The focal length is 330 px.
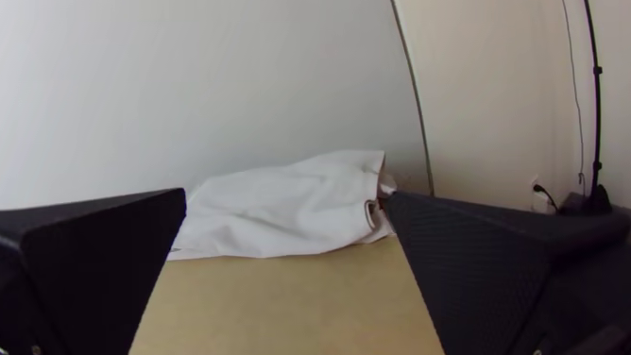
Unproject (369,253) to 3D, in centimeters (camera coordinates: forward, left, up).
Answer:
(32.6, -5.6, -7.9)

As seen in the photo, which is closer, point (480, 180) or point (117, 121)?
point (117, 121)

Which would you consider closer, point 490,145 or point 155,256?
point 155,256

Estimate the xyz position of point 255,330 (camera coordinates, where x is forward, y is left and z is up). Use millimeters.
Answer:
(259, 48, -137)

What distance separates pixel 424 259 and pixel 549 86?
4.117ft

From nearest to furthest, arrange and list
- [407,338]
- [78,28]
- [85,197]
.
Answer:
[407,338], [78,28], [85,197]

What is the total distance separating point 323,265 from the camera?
0.327 meters

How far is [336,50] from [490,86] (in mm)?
507

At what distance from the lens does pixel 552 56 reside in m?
0.925

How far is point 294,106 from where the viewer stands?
0.598 meters

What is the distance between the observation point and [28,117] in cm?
41.1

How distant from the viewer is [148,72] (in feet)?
1.573

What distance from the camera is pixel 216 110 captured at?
54.6 cm

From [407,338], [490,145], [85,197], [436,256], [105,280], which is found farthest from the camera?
[490,145]

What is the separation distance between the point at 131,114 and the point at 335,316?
462 mm

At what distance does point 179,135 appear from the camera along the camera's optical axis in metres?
0.533

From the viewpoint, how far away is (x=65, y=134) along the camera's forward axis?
451 mm

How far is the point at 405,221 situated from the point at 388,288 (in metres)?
0.194

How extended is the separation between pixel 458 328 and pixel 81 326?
89 millimetres

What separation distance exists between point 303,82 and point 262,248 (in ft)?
1.119

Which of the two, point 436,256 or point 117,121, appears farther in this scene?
point 117,121

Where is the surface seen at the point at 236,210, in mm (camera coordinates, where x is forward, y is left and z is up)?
(495, 121, -53)

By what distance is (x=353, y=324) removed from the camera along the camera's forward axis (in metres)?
0.245
